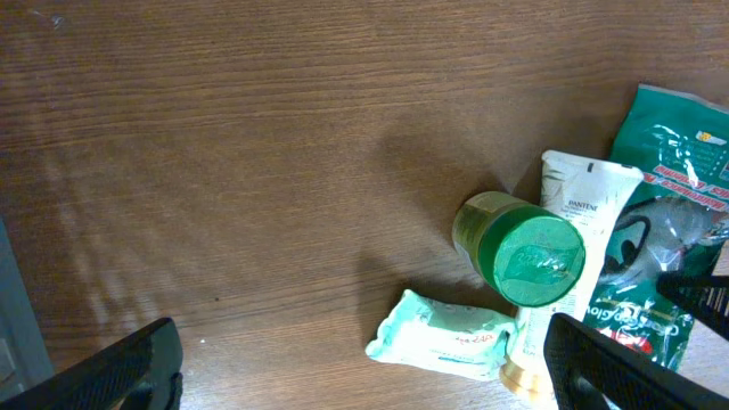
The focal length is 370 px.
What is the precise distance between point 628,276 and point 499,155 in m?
0.17

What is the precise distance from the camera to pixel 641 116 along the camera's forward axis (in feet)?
1.02

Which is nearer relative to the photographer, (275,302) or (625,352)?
(625,352)

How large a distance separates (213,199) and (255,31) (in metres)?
0.13

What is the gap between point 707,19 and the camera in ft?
0.99

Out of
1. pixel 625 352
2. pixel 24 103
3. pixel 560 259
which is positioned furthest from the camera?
pixel 24 103

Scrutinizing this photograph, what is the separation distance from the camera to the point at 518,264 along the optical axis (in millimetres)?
242

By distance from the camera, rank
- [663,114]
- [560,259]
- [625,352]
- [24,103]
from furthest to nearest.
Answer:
[663,114] → [24,103] → [560,259] → [625,352]

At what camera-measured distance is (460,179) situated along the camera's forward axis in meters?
0.31

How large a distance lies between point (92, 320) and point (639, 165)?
1.582 feet

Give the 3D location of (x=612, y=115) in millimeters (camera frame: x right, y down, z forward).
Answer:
(210, -77, 313)

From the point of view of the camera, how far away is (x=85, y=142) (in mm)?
278

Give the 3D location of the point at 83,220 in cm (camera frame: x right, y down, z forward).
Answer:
(-22.4, 1.2, 29.0)

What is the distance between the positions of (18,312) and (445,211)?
1.180 feet

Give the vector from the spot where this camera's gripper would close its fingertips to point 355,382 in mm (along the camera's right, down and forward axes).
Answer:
(-8, 132, 252)

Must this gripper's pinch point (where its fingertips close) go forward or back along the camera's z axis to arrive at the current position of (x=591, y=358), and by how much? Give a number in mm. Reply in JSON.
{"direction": "back", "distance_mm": 18}

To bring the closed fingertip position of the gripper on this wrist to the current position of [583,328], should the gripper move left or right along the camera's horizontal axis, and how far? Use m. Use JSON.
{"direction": "right", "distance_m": 0.052}

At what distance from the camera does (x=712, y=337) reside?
37.4 cm

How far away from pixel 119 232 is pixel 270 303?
13.4 centimetres

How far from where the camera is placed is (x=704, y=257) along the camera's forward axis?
0.33m

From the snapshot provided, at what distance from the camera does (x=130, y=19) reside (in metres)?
0.26

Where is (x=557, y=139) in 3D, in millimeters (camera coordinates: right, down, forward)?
(163, -56, 313)

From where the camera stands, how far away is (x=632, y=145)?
0.31 m

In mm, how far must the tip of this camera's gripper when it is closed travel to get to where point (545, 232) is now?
187

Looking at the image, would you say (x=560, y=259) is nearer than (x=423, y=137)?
Yes

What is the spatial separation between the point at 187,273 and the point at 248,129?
132 millimetres
